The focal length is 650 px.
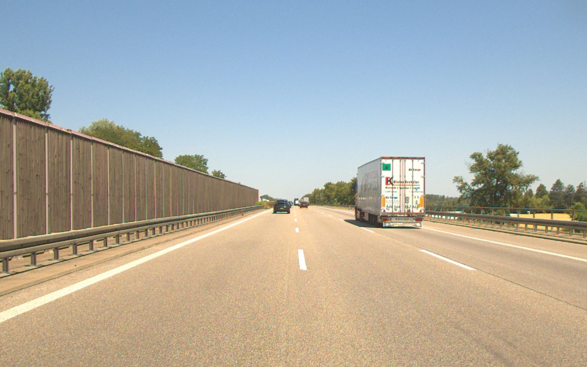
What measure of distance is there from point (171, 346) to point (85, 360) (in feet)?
2.92

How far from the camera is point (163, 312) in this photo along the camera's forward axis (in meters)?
8.91

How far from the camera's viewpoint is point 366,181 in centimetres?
4518

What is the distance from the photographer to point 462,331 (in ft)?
24.7

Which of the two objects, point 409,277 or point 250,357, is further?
point 409,277

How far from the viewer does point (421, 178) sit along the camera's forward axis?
36625mm

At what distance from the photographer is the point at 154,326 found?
7.93 metres

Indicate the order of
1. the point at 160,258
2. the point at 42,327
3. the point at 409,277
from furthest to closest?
the point at 160,258 → the point at 409,277 → the point at 42,327

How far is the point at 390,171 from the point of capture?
36.7 m

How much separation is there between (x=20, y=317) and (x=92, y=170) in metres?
13.8

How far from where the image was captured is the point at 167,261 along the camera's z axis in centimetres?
1593

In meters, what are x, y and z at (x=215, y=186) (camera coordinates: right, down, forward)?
(-6.58, 0.24, 55.79)

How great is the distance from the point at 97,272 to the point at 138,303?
4.44 metres

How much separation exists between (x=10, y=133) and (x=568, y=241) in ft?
64.8

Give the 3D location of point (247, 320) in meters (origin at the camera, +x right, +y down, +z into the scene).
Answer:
(-0.57, 1.63, 8.16)

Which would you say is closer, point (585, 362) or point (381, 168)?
point (585, 362)

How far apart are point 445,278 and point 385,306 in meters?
3.68

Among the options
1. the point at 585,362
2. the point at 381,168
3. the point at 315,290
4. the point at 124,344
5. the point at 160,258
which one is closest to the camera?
the point at 585,362

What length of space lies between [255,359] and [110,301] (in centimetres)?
425

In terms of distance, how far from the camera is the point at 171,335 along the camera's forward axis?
7345mm

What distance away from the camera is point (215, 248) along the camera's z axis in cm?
2034

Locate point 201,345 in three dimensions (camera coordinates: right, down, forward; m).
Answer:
(-0.96, 1.62, 6.92)

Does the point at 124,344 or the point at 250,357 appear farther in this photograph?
the point at 124,344
